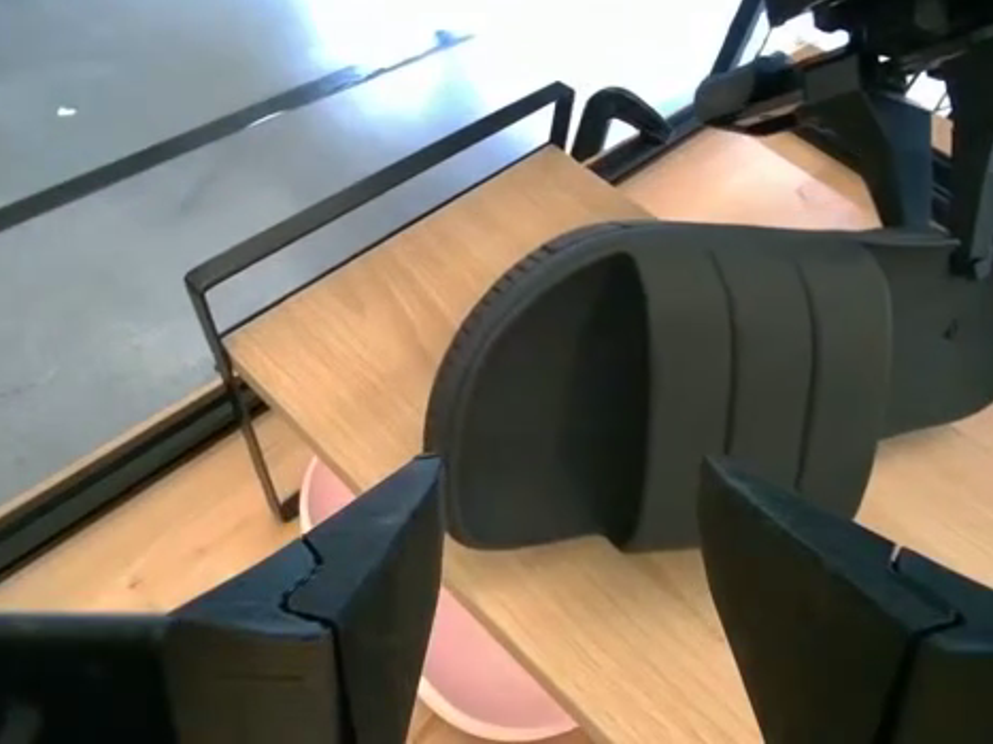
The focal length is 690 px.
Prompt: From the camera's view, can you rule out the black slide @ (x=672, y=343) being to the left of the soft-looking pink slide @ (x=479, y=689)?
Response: Yes.

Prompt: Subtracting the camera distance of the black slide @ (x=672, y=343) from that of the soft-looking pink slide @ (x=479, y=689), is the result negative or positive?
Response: Positive.

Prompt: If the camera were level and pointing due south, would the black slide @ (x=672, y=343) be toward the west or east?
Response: West.

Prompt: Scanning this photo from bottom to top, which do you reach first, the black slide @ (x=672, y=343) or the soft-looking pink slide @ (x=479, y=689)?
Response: The soft-looking pink slide.

